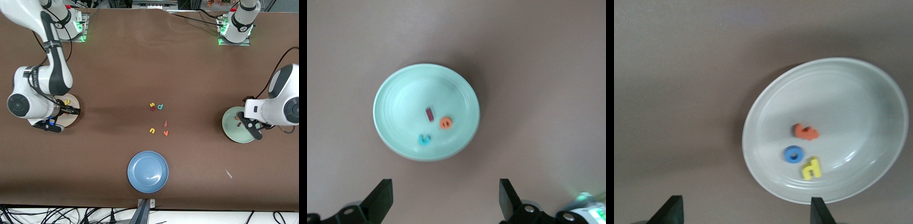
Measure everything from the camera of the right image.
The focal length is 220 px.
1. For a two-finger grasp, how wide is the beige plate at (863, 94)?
Around 0.196 m
